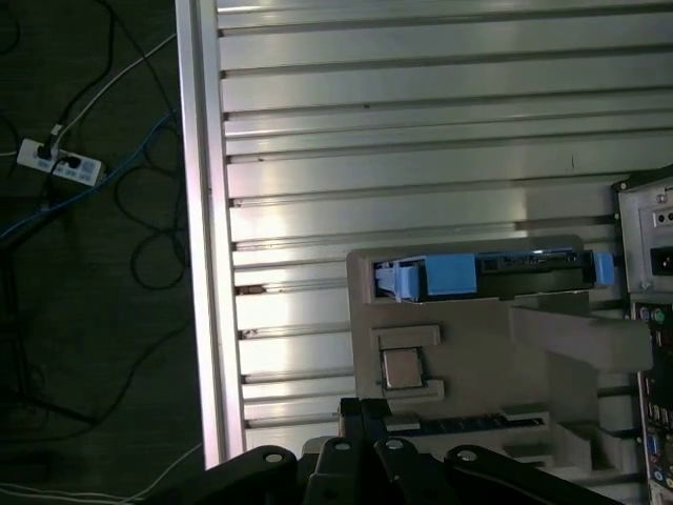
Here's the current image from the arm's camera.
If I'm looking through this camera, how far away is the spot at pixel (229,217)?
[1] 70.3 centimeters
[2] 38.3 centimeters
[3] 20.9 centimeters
[2]
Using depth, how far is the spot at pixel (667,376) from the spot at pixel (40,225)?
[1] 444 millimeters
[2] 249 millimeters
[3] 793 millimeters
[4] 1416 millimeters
[4]
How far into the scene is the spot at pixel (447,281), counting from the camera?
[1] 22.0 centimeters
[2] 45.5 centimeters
[1]
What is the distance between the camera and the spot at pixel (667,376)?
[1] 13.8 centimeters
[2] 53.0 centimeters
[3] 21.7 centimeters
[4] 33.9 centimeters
[4]
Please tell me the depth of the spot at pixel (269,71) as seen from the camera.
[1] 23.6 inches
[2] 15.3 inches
[2]
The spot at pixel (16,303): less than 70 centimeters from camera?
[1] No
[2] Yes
[1]
